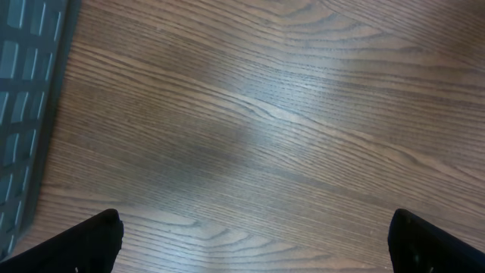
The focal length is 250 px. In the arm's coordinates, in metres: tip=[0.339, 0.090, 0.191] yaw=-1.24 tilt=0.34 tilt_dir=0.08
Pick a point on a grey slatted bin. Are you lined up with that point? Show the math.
Grey slatted bin: pixel (38, 21)
Going straight down, the gripper lands at: (228, 144)
Gap right in the image ≈ -0.150 m
Gap up in the image ≈ 0.110 m
Image right, in the arm's axes = (cos(yaw), sin(yaw)) = (cos(-1.24), sin(-1.24)) = (0.325, -0.946)
Image up, in the arm's axes = (-sin(yaw), cos(yaw)) = (0.946, 0.325)
Move = gap right · image right + gap up · image up = -0.150 · (0.325, -0.946) + 0.110 · (0.946, 0.325) = (0.055, 0.178) m
Target = tip + move = (0.339, 0.090) + (0.055, 0.178) = (0.394, 0.268) m
Distance to move = √(0.055² + 0.178²) = 0.186 m
Lined up (within 0.02 m)? 0.186 ≥ 0.02, so no
